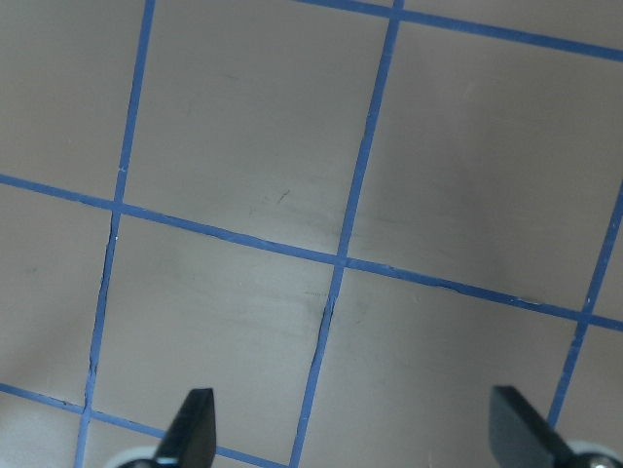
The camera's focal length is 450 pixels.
Input: Say how far point [502, 297] is from point [153, 296]. Measure in centimetres. Number only.
Output: 36.0
Input: What distance is point [393, 406] from the camera at, in centimetres? Number only.
Output: 46.6
Input: Please determine how far apart point [17, 208] and point [160, 331] are. Measure in centimetres. Number only.
Output: 20.7
Input: If I'm looking through this camera, how far away is point [153, 296], in centimetres? Number only.
Output: 48.4
Input: Could you tell me how far apart point [153, 173] and point [301, 349] really are, in centimetres? Number only.
Output: 24.0
